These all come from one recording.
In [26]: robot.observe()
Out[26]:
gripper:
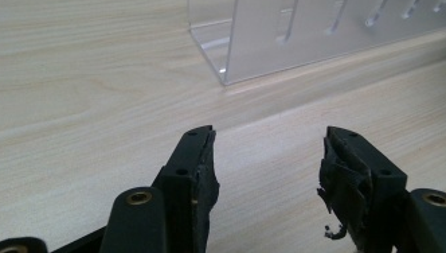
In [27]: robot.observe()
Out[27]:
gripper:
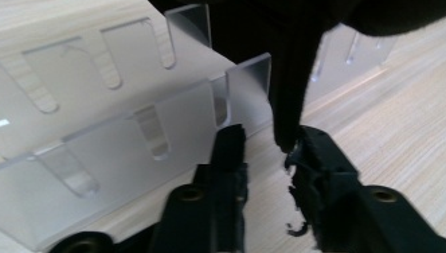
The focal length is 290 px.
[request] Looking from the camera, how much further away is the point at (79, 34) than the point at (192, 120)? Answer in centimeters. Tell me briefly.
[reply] 13.4 cm, approximately.
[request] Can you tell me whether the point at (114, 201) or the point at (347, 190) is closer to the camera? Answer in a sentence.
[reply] The point at (347, 190) is the nearer one.
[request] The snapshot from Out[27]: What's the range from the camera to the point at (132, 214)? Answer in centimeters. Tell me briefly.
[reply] Around 16.9 cm.
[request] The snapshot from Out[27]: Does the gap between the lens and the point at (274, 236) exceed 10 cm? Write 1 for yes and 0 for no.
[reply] 1
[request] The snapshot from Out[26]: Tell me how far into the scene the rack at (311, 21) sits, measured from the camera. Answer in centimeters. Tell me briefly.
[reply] Roughly 17.6 cm from the viewpoint.
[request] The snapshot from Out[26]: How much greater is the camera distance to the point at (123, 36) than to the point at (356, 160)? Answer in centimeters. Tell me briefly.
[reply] By about 13.6 cm.
